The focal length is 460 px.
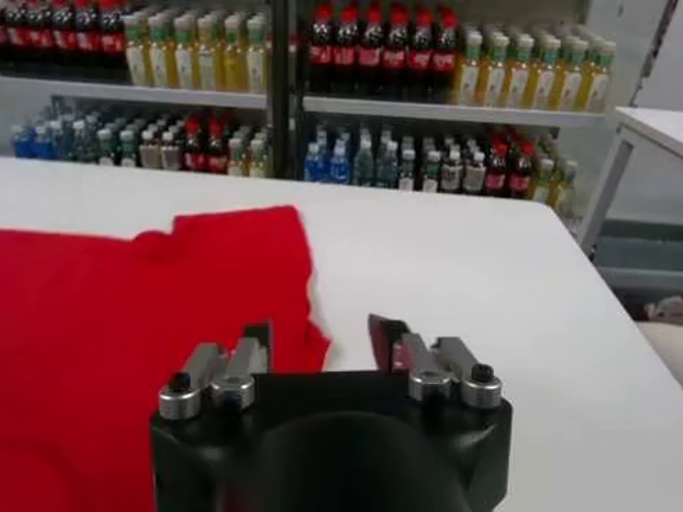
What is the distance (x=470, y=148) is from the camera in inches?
59.61

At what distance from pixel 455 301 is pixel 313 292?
141mm

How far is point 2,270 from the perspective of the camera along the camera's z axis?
0.453 m

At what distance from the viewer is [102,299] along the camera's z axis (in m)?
0.425

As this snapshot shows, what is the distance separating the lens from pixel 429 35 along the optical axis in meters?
1.309

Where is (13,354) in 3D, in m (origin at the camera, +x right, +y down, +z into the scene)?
(-0.263, 0.078, 0.360)

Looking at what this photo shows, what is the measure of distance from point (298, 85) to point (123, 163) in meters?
0.650

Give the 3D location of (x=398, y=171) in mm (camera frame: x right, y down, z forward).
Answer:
(182, -270, 1490)

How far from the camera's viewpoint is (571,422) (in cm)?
34.2

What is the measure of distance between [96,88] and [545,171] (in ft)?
4.580

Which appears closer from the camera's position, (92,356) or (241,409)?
(241,409)

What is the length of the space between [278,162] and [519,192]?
0.772 m

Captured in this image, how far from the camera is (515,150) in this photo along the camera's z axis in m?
1.481

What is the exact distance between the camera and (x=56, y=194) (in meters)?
0.600

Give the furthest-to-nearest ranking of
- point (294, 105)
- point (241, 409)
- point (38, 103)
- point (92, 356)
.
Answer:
point (38, 103)
point (294, 105)
point (92, 356)
point (241, 409)

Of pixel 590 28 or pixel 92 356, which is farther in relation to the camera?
pixel 590 28

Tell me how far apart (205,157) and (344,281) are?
1.158 meters

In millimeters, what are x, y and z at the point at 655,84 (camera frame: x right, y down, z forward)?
(1237, -676, 1834)

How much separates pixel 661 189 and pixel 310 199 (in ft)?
7.094

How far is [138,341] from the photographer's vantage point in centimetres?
38.2

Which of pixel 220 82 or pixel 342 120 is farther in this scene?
pixel 342 120

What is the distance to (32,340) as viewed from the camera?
37.3 centimetres

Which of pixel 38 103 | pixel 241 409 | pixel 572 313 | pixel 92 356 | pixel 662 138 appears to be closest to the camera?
pixel 241 409
